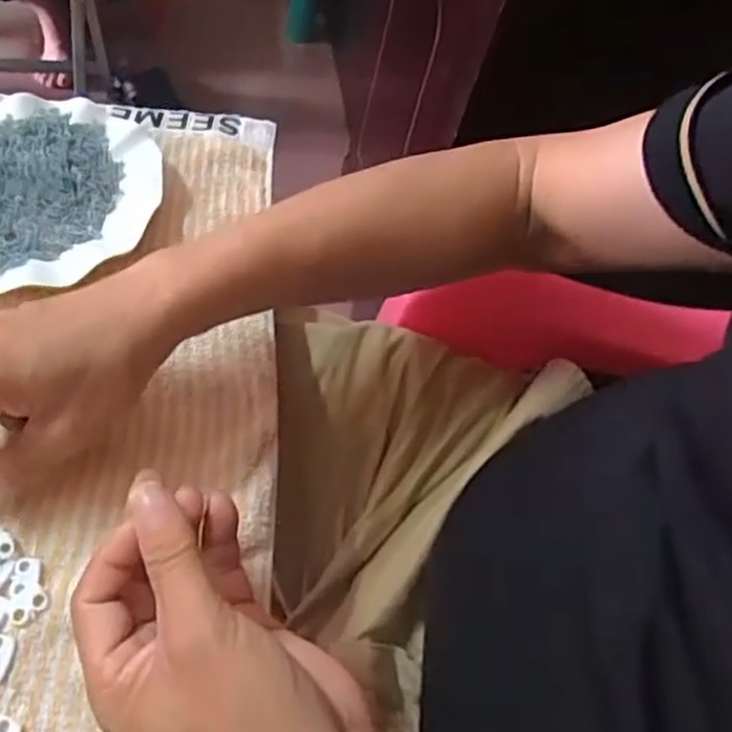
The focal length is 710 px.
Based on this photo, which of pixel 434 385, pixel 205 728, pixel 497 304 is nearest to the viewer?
pixel 205 728

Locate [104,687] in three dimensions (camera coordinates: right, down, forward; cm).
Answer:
(-10.1, 11.9, 27.7)

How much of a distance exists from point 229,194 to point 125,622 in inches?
12.17

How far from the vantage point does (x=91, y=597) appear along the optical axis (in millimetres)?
290

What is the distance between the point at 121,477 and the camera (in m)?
0.369

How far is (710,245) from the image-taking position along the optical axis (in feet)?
1.157

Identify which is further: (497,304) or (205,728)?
(497,304)

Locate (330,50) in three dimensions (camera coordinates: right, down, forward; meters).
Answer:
(-0.076, -0.685, 1.466)

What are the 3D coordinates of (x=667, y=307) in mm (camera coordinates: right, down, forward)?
(202, -48, 549)

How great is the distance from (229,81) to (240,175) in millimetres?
1005

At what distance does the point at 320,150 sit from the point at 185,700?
1198mm

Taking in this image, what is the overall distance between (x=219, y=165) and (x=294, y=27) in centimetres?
105.9

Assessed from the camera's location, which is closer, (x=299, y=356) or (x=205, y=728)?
(x=205, y=728)

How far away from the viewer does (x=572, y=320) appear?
54.0cm

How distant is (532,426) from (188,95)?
1.164 m

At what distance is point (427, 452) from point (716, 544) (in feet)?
0.622

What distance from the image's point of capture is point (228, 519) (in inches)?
12.90

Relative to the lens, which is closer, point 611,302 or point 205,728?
point 205,728

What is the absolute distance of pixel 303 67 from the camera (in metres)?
1.452

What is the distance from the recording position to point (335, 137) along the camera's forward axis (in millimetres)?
1374

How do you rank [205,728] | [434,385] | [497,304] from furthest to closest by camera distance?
1. [497,304]
2. [434,385]
3. [205,728]

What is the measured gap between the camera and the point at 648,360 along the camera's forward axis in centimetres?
53.5

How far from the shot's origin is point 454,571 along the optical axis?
440mm
